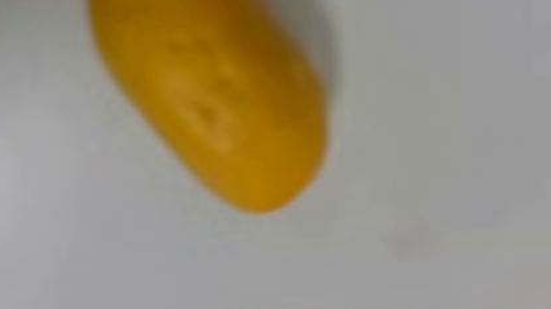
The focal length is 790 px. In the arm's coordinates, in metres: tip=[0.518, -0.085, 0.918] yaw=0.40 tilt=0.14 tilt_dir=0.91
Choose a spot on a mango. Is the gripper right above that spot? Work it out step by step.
Mango: pixel (194, 46)
Going straight down, the gripper lands at: (218, 41)
Error right in the image ≈ -0.007 m
Error up in the image ≈ -0.001 m
Image right, in the arm's axes = (cos(yaw), sin(yaw)) = (cos(0.40), sin(0.40)) = (0.921, 0.389)
Image up, in the arm's axes = (-sin(yaw), cos(yaw)) = (-0.389, 0.921)
Move = error right * image right + error up * image up = -0.007 * (0.921, 0.389) + (-0.001) * (-0.389, 0.921) = (-0.006, -0.004) m
New position = tip + move = (0.518, -0.085) + (-0.006, -0.004) = (0.512, -0.089) m
Distance to move = sqrt((-0.006)^2 + (-0.004)^2) = 0.007 m
Lined up (within 0.02 m)? 0.007 < 0.02, so yes
